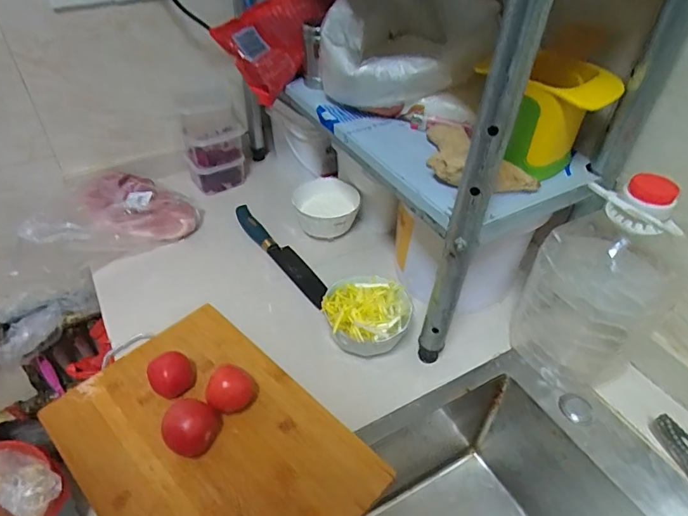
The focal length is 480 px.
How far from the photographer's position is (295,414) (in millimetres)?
550

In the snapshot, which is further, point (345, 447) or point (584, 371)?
point (584, 371)

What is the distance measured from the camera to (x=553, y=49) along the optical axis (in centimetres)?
57.7

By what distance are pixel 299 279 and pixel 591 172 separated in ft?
1.304

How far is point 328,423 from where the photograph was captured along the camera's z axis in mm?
551

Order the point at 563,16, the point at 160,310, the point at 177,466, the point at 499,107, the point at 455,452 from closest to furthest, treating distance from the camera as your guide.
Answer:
the point at 499,107
the point at 177,466
the point at 563,16
the point at 455,452
the point at 160,310

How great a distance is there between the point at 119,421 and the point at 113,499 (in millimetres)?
89

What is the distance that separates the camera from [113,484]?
480 mm

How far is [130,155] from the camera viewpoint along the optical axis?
2.877ft

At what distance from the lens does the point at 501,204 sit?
0.503 meters

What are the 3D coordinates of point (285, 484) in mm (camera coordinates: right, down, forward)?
(-61, 233, 488)

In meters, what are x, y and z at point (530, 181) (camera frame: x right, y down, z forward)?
(0.198, -0.082, 0.522)

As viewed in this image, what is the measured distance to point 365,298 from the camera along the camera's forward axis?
0.602 metres

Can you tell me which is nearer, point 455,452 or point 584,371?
point 584,371

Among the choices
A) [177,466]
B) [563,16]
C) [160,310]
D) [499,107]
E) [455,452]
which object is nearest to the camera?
[499,107]

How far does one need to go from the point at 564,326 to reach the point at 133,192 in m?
0.680

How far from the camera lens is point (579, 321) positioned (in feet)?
1.786

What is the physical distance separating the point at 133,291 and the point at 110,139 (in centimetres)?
30.3

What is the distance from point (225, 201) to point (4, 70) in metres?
0.412

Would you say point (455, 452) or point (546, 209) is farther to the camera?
point (455, 452)

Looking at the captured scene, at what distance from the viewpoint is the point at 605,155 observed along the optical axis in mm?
556

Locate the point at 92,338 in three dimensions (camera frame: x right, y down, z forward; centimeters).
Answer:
(-57.3, 18.4, 105.6)

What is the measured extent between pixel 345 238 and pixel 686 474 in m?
0.537
